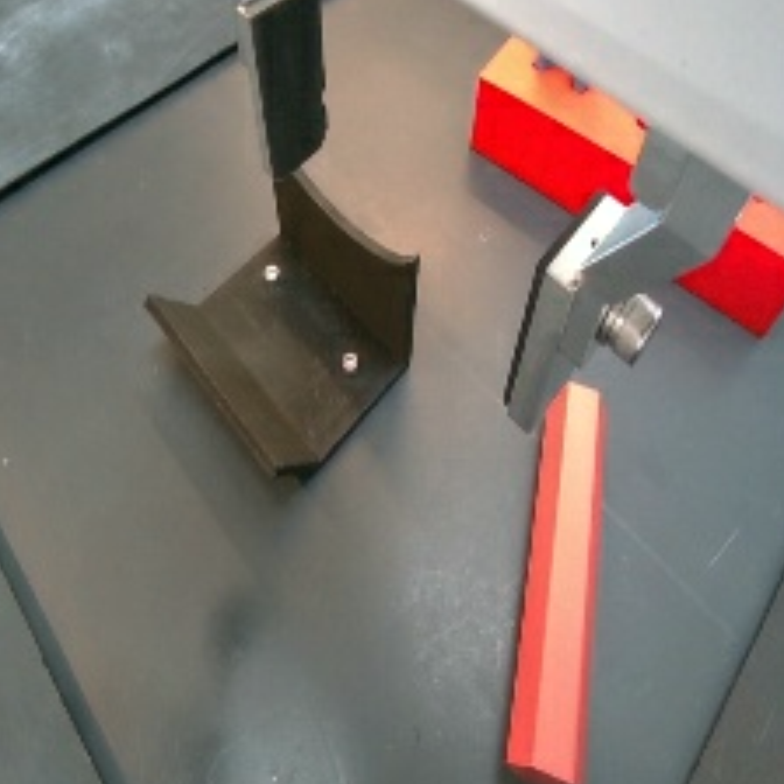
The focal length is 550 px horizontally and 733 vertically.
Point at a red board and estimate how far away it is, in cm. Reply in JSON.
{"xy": [547, 719], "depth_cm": 23.0}
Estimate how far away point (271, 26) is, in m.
0.15
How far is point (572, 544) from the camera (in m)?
0.26
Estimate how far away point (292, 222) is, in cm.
36.2
